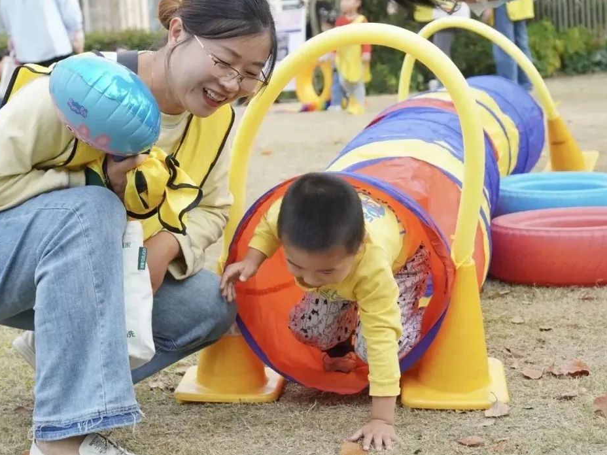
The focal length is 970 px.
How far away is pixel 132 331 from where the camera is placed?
2.50m

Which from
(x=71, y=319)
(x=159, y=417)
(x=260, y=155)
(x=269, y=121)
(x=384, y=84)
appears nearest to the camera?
(x=71, y=319)

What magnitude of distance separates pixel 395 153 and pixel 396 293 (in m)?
1.16

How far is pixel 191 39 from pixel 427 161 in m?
1.42

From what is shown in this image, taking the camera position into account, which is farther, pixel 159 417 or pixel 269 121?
pixel 269 121

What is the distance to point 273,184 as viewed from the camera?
669 centimetres

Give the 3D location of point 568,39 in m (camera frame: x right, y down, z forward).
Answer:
(5.10, -3.62, 18.58)

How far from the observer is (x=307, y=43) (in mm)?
3169

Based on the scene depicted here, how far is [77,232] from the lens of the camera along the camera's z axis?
2.39m

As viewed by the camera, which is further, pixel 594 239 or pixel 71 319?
pixel 594 239

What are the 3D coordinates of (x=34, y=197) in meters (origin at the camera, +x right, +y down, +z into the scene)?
(-0.69, -0.08, 2.50)

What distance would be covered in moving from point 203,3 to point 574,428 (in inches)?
60.4

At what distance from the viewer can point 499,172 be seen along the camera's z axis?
492cm

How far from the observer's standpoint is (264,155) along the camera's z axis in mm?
8638

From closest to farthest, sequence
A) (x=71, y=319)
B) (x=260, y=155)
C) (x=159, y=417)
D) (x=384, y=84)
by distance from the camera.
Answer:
(x=71, y=319) → (x=159, y=417) → (x=260, y=155) → (x=384, y=84)

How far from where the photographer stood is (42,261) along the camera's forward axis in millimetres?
2399

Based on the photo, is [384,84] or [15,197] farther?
[384,84]

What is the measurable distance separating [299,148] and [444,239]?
603cm

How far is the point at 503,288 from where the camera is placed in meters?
4.36

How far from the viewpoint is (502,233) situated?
4413 mm

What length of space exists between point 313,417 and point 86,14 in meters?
18.2

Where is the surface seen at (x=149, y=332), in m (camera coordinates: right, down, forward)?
(-0.40, 0.27, 2.53)

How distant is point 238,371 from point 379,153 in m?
1.17
